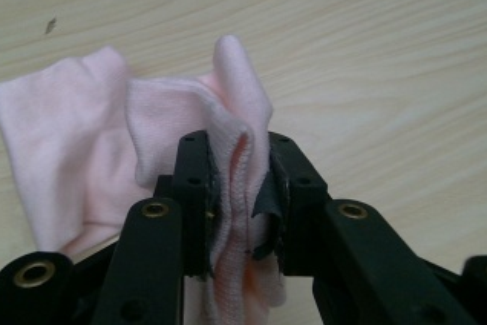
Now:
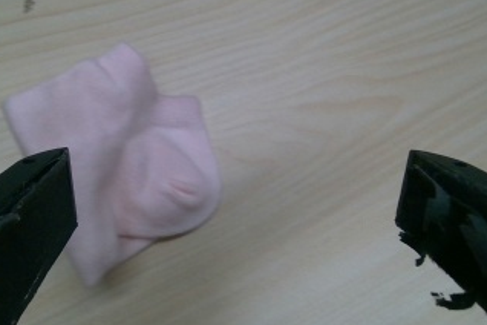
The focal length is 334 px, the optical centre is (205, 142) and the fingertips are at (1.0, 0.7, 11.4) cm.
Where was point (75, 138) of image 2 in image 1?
[49, 122]
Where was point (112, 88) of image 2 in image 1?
[91, 82]
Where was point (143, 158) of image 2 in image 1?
[117, 148]
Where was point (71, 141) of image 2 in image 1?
[45, 124]
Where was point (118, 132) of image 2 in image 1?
[93, 121]
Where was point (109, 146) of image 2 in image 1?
[82, 132]
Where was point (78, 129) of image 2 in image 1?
[54, 115]
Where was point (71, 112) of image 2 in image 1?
[49, 100]
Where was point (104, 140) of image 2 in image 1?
[78, 126]
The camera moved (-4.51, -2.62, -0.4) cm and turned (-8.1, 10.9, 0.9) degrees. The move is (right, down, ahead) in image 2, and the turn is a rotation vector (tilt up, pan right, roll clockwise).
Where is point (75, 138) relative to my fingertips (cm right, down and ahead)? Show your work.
Same point in image 1: (49, 122)
Lens distortion: small
Corrected for the turn = (49, 122) rotated by (8.1, -10.9, -0.9) degrees = (-42, 72)
Parallax in x = -42 − 75 = -117 px
Pixels from centre = -42 − 205 = -247 px
Depth = (focal length × move right − pixels from centre × move ahead) / parallax = (334 × (-4.51) − (-247) × (-0.4)) / (-117) = (-1506.34 − 98.8) / (-117) = -1605.14 / (-117) = 13.7 cm
Right of the camera = (x − centre x) × depth / focal length = (75 − 205) × 13.7 / 334 = -5.3 cm
Down from the camera = (y − centre y) × depth / focal length = (138 − 142) × 13.7 / 334 = -0.2 cm
From the fingertips = (right, down, depth) − fingertips = (-5.3, -0.2, 13.7) − (1.0, 0.7, 11.4) = (-6.3, -0.9, 2.3) cm
Would closing now pinch that exact spot? no
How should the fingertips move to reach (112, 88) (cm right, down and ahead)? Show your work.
Same point in image 1: (91, 82)
Lens distortion: small
Corrected for the turn = (91, 82) rotated by (8.1, -10.9, -0.9) degrees = (6, 26)
Parallax in x = 6 − 112 = -106 px
Pixels from centre = 6 − 205 = -199 px
Depth = (focal length × move right − pixels from centre × move ahead) / parallax = (334 × (-4.51) − (-199) × (-0.4)) / (-106) = (-1506.34 − 79.6) / (-106) = -1585.94 / (-106) = 15.0 cm
Right of the camera = (x − centre x) × depth / focal length = (112 − 205) × 15.0 / 334 = -4.2 cm
Down from the camera = (y − centre y) × depth / focal length = (88 − 142) × 15.0 / 334 = -2.4 cm
From the fingertips = (right, down, depth) − fingertips = (-4.2, -2.4, 15.0) − (1.0, 0.7, 11.4) = (-5.2, -3.1, 3.6) cm
Would closing now pinch that exact spot? no
